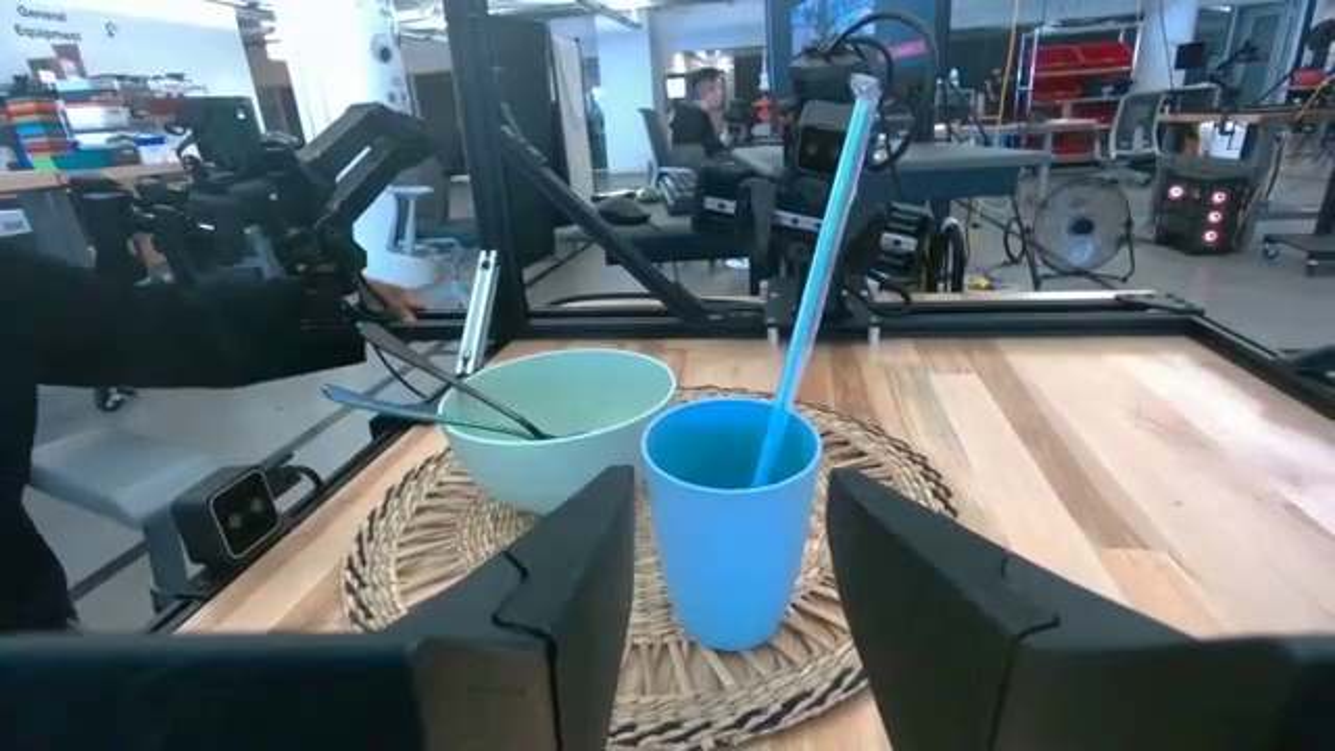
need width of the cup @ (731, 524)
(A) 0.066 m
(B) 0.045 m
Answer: A
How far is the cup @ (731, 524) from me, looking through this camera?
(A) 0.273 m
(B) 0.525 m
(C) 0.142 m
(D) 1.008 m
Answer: A
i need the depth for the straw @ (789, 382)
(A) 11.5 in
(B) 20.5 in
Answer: A
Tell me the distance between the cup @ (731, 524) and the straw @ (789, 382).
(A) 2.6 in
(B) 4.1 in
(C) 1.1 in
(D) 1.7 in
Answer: A
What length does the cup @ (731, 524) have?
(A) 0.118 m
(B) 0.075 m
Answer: A
